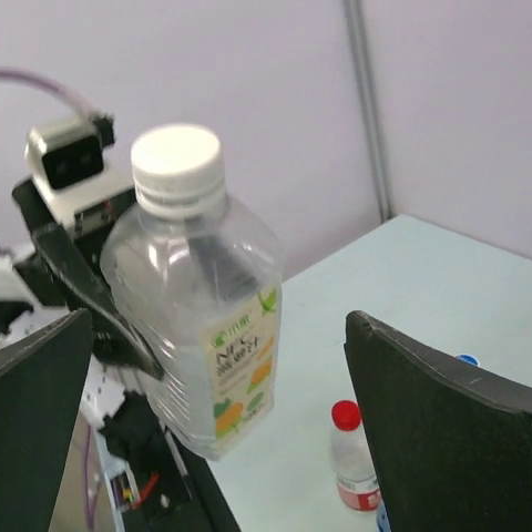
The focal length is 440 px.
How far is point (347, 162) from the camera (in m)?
1.04
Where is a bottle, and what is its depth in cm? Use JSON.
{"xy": [192, 263], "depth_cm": 18.9}
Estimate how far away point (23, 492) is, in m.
0.10
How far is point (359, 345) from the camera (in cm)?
13.2
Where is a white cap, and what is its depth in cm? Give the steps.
Position in the image: (177, 157)
Opposite edges: (134, 178), (223, 163)
Apparent size = √((223 − 134)² + (178 − 163)²) = 90 px
Real size ≈ 3.7 cm
Distance from the camera = focal length × real size / apparent size = 440 × 3.7 / 90 = 18.1 cm
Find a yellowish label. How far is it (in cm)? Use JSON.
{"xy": [239, 346], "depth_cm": 22.1}
